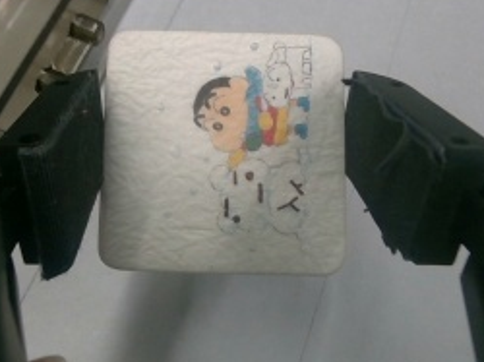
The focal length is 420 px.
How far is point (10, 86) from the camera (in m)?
0.136
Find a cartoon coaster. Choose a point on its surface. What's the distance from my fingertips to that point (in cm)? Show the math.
Where the fingertips would meet: pixel (214, 123), depth ≈ 10.8 cm
Cartoon coaster: pixel (221, 192), depth ≈ 9.0 cm
Ahead = object depth − fingertip depth = 9.0 − 10.8 = -1.8 cm
Right of the fingertips ≈ 0.1 cm
Down from the fingertips ≈ 1.6 cm
Straight-line distance = √(ahead² + right² + down²) = √((-1.8)² + 0.1² + 1.6²) = 2.4 cm
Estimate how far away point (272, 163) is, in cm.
9.0
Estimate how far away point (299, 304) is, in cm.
14.0
